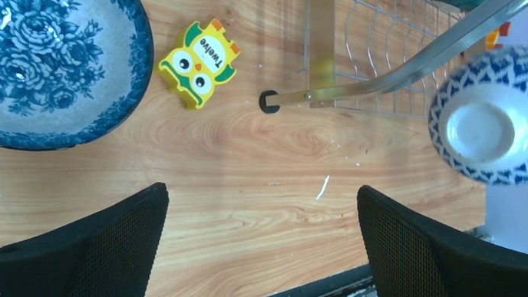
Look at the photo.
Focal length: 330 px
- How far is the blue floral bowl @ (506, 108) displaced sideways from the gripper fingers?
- 0.172 m to the right
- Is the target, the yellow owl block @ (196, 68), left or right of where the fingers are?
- Left
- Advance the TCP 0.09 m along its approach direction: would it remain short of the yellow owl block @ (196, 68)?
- Yes
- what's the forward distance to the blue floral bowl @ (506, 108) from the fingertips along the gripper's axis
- 0.092 m
